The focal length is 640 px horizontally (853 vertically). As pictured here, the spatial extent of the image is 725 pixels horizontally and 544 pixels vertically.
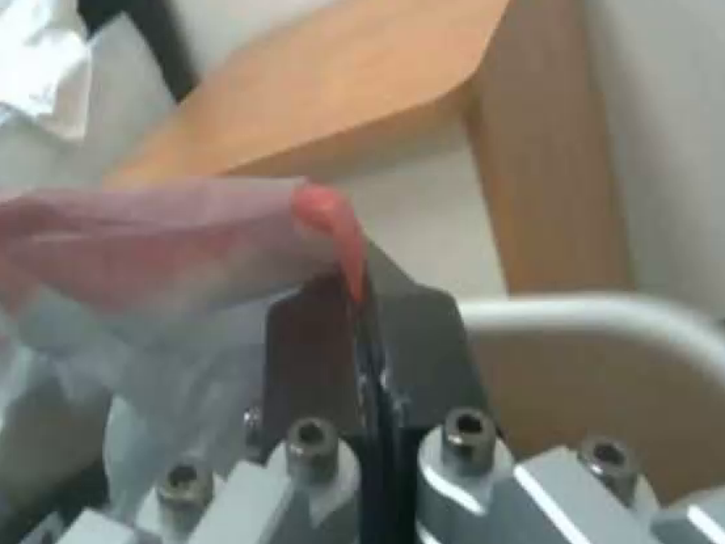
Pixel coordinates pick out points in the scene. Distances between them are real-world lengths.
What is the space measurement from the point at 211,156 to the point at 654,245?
1.663ft

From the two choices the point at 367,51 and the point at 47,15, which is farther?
the point at 47,15

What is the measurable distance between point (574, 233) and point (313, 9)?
0.371m

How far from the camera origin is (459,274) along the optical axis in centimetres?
43.4

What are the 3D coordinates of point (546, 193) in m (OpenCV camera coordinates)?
(0.133, -0.044, 0.488)

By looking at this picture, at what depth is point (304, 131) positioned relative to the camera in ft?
1.451

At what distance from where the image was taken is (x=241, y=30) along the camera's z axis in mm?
795

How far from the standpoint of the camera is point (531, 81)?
18.84 inches

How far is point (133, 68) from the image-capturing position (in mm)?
759

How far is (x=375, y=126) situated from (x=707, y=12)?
0.397 metres

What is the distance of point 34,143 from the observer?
62.5cm

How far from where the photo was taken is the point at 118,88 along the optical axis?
0.719m

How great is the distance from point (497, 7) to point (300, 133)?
152 mm

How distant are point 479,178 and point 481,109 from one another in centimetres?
3.2

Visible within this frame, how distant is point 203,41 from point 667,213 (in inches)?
22.68

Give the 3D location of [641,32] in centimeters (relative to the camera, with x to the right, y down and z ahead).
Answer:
(26.8, -17.5, 64.8)

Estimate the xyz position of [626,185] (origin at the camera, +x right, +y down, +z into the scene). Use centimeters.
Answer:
(28.2, -7.0, 72.3)

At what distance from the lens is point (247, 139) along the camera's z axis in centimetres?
49.0

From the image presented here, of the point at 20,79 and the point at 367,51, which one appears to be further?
the point at 20,79

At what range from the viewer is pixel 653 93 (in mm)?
670

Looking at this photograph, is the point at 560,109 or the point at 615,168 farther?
the point at 615,168
